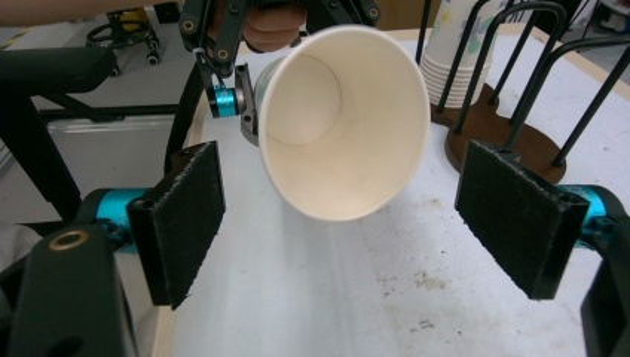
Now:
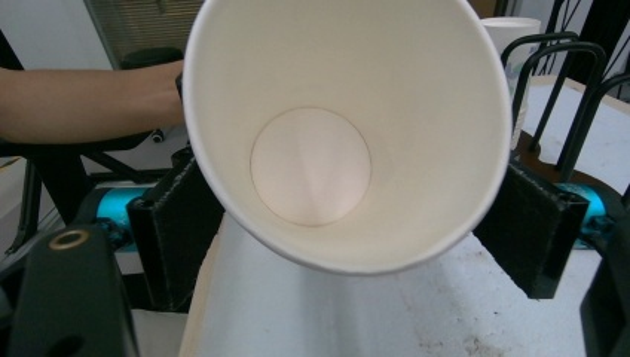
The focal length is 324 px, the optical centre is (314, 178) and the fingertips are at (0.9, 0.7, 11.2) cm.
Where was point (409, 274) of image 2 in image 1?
[371, 219]
